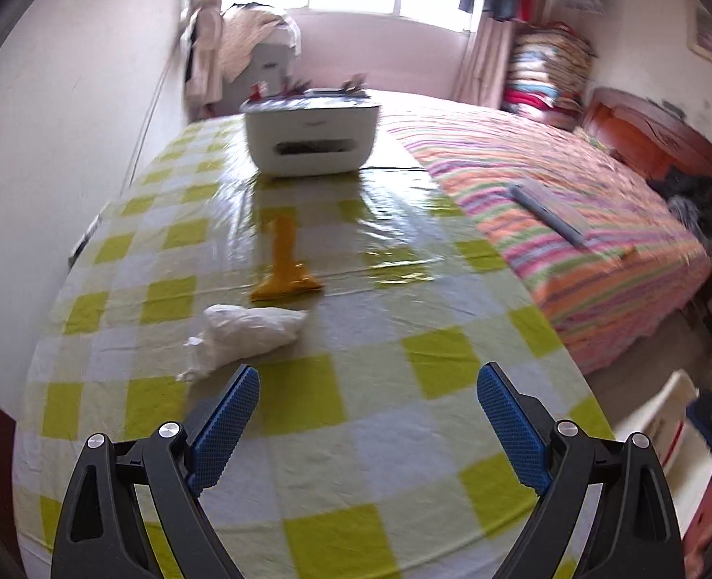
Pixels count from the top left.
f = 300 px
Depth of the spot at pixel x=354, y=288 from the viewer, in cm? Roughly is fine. roughly 27 cm
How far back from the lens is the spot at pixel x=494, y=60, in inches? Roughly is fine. roughly 73 in
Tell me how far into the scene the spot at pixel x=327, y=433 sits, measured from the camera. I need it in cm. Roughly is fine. roughly 17 cm
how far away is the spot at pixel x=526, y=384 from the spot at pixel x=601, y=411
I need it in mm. roughly 88 mm
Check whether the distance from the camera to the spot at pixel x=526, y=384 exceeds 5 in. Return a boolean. true
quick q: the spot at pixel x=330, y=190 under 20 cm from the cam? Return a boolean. false
